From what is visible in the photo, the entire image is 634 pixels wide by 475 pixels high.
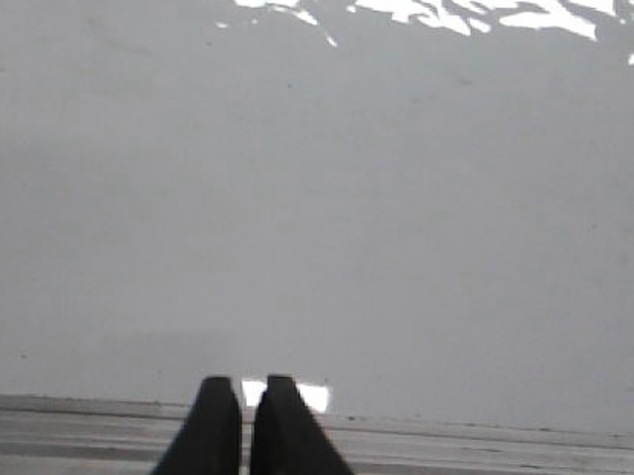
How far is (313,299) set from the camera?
0.18m

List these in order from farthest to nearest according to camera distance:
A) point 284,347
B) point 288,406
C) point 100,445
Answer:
point 284,347 → point 100,445 → point 288,406

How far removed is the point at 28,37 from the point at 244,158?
0.06m

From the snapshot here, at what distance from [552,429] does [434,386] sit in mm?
30

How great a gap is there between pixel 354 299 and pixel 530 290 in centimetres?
4.7

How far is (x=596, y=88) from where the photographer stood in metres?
0.22

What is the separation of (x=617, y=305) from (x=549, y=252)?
0.071 ft

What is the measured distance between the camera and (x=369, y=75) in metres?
0.21

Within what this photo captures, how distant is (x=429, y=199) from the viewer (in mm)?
200

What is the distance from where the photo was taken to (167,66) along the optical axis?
7.60 inches

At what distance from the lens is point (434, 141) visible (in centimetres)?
20.4

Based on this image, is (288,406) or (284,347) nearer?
(288,406)

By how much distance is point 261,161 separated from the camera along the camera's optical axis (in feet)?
0.63

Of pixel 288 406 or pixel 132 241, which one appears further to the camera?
pixel 132 241

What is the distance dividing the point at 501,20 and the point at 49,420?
16.0cm

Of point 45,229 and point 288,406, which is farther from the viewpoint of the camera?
point 45,229

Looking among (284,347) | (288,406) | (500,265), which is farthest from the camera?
(500,265)

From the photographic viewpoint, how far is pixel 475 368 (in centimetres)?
18.7

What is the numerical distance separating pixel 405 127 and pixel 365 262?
4.0 centimetres

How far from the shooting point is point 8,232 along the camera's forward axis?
17.2 cm

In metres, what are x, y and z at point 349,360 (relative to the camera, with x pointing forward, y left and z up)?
(0.181, -0.008, -0.029)

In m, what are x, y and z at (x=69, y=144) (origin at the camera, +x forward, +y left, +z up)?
(0.182, 0.061, 0.023)

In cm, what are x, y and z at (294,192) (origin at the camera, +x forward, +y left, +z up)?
(19.2, 0.6, 1.2)
